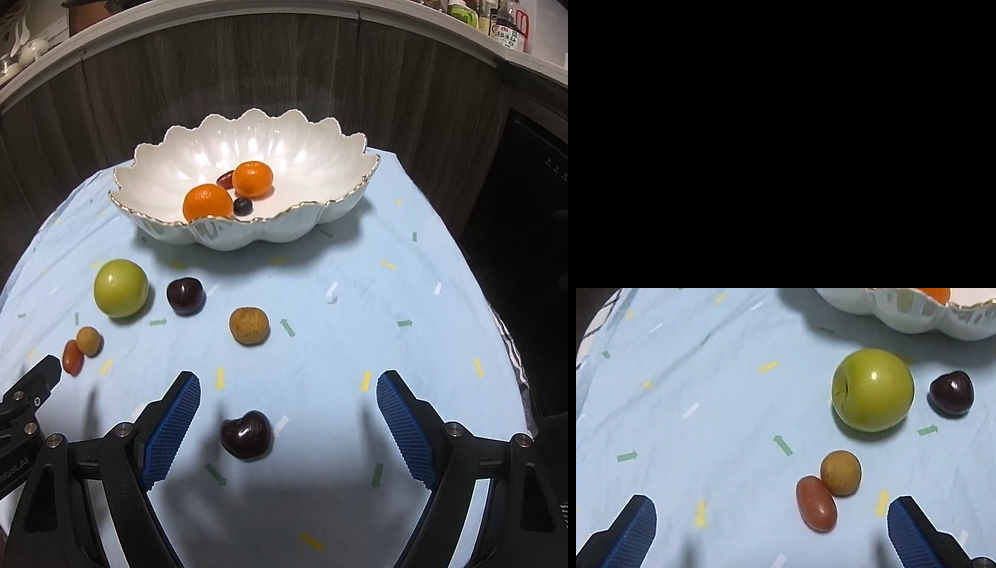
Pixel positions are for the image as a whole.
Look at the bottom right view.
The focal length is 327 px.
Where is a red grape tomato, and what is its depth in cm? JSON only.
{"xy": [816, 503], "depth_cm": 15.5}
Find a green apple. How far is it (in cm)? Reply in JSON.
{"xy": [873, 398], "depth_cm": 16.4}
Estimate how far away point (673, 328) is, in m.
0.280
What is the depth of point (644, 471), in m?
0.192
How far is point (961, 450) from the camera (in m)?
0.172
